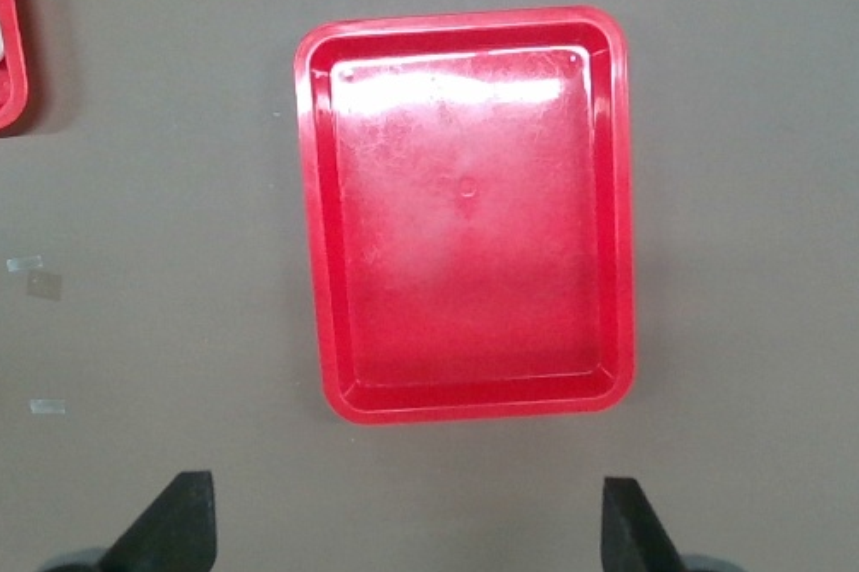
Q1. What's the range from the camera to the tray at pixel x=463, y=137? Give it in cm. Return JSON.
A1. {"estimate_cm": 55.9}

Q2. In order to align with the tray at pixel x=463, y=137, should the arm translate left or right? Return JSON.
A2. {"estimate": "right"}

Q3. As the gripper's camera sees it, which way, up or down, to aim at the tray at pixel x=463, y=137? Return JSON.
A3. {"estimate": "up"}

